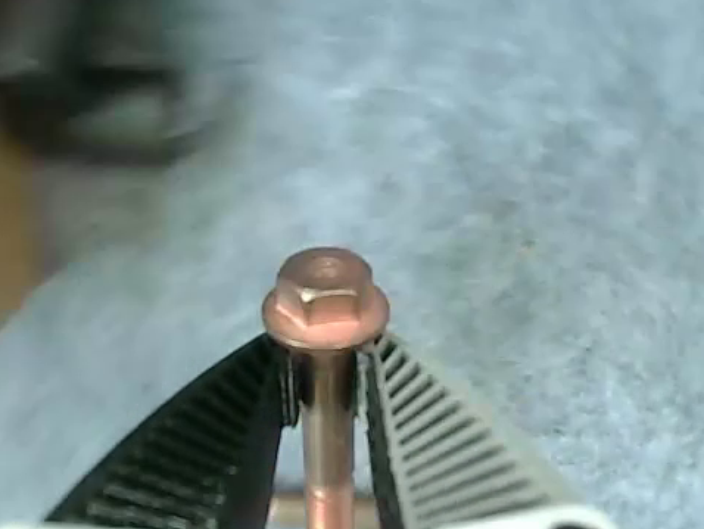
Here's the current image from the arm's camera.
[request] Find how much deeper point [561, 249] is than point [349, 291] in this image. (Unit: millimeters) Answer in JSON.
[reply] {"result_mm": 35}
[request] Please tell me the depth of point [691, 71] as seen from the camera. (Unit: millimeters) Answer in JSON.
[reply] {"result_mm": 133}
[request] Tell me how far into the scene point [607, 21] sits, measured from the camera. (Unit: millimeters) Answer in JSON.
[reply] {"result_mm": 129}
[request] Please report the distance between the lens and point [62, 36]. (Unit: millimeters) Answer in JSON.
[reply] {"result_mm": 111}
[request] need distance point [561, 249] to point [691, 71]
(Unit: millimeters) Answer in JSON.
[reply] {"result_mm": 45}
[request] Work out how far point [601, 481] is from the camera's viewpoint. (Unit: millimeters) Answer in JSON.
[reply] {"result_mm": 180}
[request] how about point [476, 257], is it farther than 75 mm from the camera
Answer in JSON.
[reply] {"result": true}
[request] Not the pixel distance, the real one: how far is point [607, 21] from point [601, 481], in millimeters? Answer in JSON.
[reply] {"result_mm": 118}
